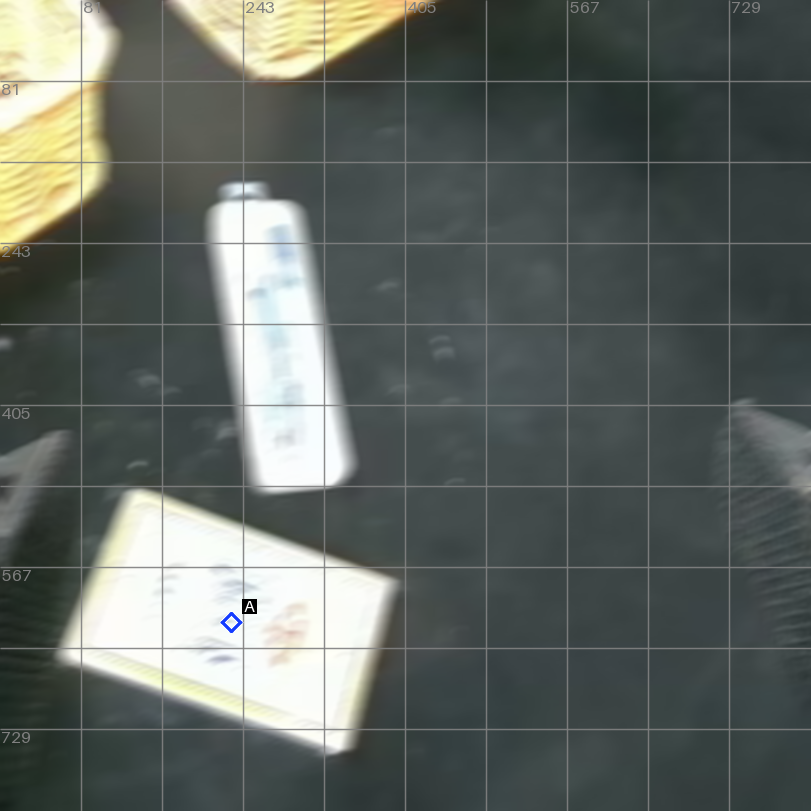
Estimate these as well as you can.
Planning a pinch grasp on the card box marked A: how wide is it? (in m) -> 0.060 metres
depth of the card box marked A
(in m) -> 0.288 metres
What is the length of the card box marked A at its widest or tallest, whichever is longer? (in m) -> 0.097 metres
